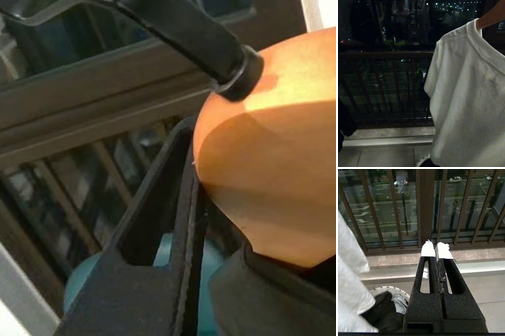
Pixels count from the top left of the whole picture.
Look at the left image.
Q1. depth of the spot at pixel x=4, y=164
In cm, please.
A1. 98.4 cm or so.

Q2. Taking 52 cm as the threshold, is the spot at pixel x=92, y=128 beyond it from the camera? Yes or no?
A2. Yes

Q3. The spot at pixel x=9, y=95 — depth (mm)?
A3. Its depth is about 971 mm.

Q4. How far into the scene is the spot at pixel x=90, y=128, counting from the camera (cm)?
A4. Looks like 94.2 cm.

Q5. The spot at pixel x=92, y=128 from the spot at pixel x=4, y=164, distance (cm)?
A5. About 19.0 cm, straight-line.

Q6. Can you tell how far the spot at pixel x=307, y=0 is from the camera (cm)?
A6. About 77.8 cm from the camera.

